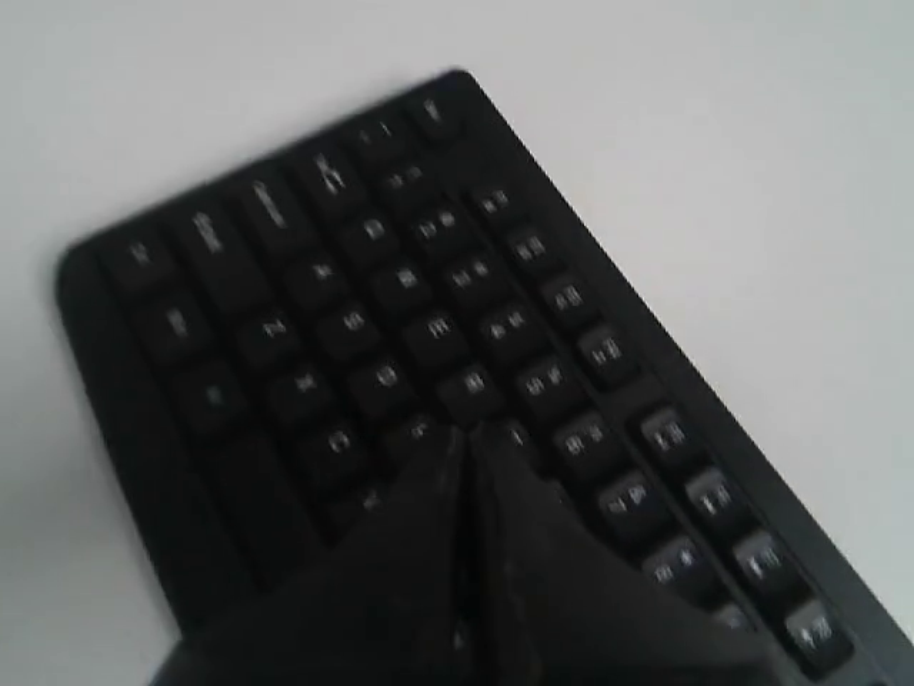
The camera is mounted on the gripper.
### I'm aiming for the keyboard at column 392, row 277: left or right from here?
Left.

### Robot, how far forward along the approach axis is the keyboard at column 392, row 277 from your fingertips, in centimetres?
9cm.

